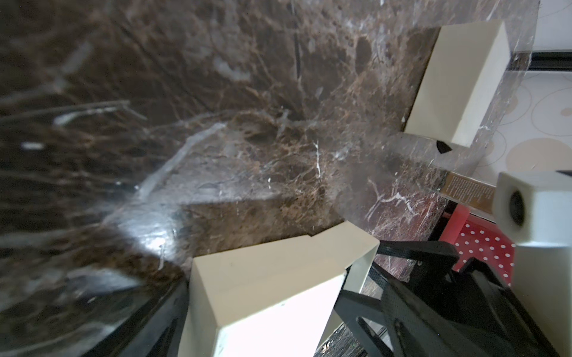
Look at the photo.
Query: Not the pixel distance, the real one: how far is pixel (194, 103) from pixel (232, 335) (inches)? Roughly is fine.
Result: Roughly 3 in
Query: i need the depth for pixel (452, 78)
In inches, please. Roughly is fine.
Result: Roughly 6 in
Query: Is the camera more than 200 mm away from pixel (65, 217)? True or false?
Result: False
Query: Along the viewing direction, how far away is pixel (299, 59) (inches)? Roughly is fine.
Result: Roughly 4 in
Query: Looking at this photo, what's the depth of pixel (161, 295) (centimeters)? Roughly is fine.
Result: Roughly 8 cm
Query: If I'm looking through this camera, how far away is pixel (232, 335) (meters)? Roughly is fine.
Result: Roughly 0.07 m
